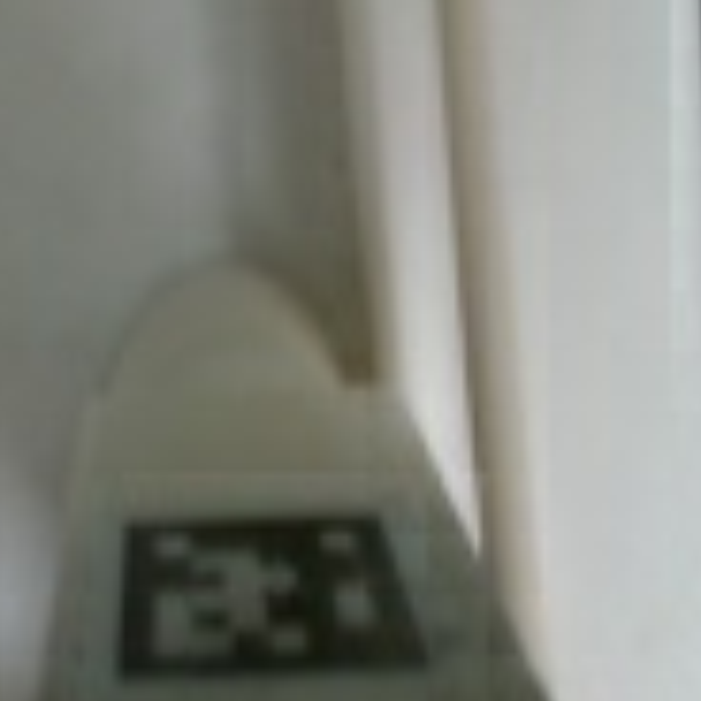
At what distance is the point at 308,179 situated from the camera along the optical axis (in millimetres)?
140

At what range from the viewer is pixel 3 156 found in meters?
0.14

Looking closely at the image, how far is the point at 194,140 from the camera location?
0.452 ft

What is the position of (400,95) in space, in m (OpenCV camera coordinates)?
(0.005, -0.015, 0.126)

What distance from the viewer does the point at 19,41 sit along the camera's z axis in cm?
13.4

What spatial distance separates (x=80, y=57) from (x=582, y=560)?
6.5 cm

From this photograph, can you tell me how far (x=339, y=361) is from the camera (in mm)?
142

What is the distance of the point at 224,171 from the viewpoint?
0.14 meters

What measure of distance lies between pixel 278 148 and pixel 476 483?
0.102ft

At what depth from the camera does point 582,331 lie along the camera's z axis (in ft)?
0.45

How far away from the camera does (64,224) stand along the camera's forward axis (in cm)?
13.7

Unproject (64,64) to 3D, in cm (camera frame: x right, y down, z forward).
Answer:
(-3.2, -1.8, 13.5)

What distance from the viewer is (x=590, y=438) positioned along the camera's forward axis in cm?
13.8

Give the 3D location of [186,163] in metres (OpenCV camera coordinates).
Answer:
(-0.019, -0.012, 0.138)
